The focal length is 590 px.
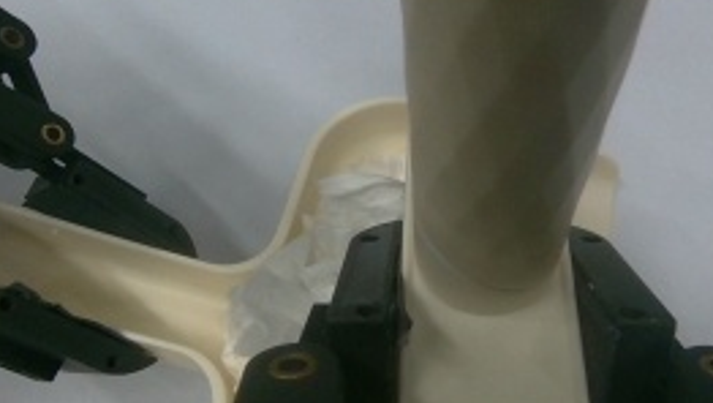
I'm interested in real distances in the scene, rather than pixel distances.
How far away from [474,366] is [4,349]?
107 millimetres

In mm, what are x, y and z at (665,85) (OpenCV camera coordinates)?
(121, -46, 224)

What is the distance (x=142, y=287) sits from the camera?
169 millimetres

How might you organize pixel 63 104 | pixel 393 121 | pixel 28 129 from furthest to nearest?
pixel 63 104 > pixel 393 121 > pixel 28 129

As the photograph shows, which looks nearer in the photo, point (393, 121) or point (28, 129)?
point (28, 129)

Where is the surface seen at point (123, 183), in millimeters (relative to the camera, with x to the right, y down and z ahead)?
(-61, -4, 165)

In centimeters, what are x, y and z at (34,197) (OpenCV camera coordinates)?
(-8.0, -0.1, 15.6)

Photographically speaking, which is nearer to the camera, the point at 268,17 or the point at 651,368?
the point at 651,368

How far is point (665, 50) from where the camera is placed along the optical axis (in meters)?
0.233

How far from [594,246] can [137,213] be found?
11.9 cm

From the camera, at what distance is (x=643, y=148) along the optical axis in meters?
0.210

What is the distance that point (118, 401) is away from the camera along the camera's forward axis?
184mm

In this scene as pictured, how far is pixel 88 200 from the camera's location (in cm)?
15.7

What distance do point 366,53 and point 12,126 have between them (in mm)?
139

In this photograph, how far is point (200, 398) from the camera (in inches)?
7.12

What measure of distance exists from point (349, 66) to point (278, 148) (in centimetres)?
4.6

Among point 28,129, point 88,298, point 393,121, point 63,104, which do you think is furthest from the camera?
point 63,104

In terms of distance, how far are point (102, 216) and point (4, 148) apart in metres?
0.026

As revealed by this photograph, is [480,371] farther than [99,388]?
No

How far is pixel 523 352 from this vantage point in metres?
0.079

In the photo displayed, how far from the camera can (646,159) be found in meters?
0.207

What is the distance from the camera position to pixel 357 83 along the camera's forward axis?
23.9 cm
